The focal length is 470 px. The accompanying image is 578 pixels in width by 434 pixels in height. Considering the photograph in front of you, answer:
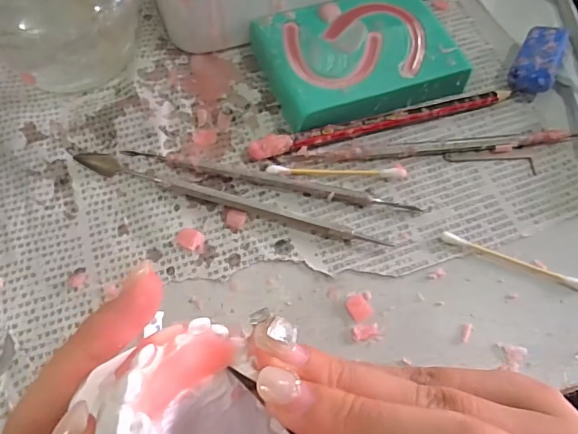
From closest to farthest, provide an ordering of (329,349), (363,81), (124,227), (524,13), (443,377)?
(443,377), (329,349), (124,227), (363,81), (524,13)

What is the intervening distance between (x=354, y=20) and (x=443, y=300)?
167 mm

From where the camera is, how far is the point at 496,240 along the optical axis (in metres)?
0.235

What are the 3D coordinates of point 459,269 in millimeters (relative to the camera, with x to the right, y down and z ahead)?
(83, 26, 227)

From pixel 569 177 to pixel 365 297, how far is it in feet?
0.443

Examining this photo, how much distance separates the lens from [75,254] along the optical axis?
0.727 feet

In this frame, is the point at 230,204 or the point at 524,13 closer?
the point at 230,204

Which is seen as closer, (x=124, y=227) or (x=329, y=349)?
(x=329, y=349)

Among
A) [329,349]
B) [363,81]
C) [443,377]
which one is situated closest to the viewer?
[443,377]

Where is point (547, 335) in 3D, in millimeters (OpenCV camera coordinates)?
(120, 55, 216)

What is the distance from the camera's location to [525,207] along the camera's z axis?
245 millimetres

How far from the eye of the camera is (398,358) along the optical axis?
20.7 cm

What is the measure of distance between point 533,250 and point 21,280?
9.71 inches

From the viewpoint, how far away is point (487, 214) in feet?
0.793

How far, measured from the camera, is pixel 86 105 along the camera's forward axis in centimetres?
26.1

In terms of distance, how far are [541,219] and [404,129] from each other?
0.086 meters

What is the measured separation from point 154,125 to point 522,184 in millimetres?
202

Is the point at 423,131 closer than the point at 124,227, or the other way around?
the point at 124,227

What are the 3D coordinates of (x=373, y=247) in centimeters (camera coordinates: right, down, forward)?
(4.2, 1.5, 23.1)

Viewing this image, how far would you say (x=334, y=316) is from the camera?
0.704ft

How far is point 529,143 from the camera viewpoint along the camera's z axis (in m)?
0.259

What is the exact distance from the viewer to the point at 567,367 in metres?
0.211

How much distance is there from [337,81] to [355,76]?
0.036ft
